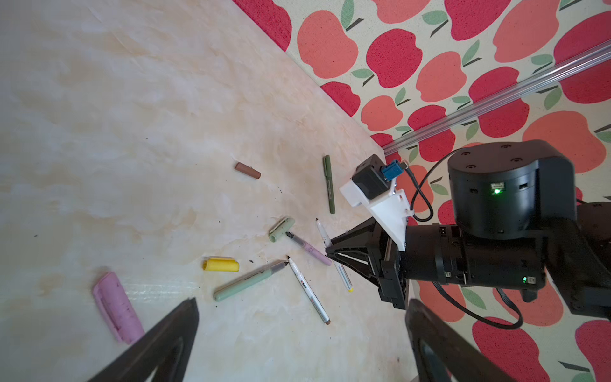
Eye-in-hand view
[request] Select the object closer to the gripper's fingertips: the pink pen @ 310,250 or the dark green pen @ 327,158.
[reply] pink pen
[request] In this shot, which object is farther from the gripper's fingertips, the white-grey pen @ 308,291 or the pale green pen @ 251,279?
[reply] white-grey pen
